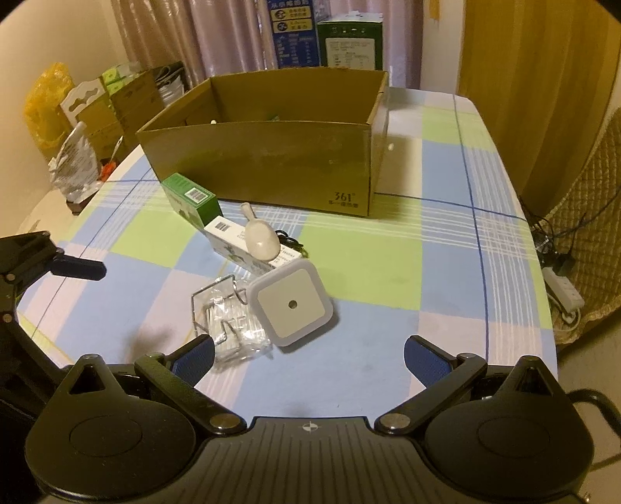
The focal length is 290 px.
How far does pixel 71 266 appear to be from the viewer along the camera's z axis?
22.0 cm

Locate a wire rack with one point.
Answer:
[229, 322]

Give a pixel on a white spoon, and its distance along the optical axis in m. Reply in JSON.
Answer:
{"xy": [261, 237], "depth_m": 0.291}

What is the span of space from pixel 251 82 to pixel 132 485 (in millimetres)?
554

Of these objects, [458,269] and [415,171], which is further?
[415,171]

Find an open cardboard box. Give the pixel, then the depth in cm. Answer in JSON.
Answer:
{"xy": [272, 155], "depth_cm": 32.1}

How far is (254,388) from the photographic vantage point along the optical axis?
0.249 m

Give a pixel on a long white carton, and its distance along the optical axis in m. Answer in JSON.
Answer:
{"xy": [243, 248], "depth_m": 0.303}

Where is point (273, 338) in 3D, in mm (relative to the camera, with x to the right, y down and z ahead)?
(-27, 63, 253)

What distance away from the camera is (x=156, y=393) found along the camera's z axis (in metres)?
0.071

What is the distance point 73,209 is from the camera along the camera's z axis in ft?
3.082

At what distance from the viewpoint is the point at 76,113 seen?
3.218 ft

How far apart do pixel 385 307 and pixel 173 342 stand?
0.226 metres

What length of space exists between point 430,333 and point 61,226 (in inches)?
54.35

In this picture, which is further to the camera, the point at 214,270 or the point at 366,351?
the point at 214,270

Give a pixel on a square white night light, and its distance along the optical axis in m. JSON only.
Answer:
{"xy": [291, 306], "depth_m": 0.254}

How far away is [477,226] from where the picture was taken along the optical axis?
0.332 m

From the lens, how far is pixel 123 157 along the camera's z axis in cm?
108.4

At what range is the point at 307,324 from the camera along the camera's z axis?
0.837 ft

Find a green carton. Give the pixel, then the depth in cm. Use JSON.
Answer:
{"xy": [192, 199], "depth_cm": 34.1}

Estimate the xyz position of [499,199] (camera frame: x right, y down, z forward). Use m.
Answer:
(0.288, -0.098, 0.355)

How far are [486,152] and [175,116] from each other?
54.4cm

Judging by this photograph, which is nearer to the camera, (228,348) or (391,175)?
(228,348)
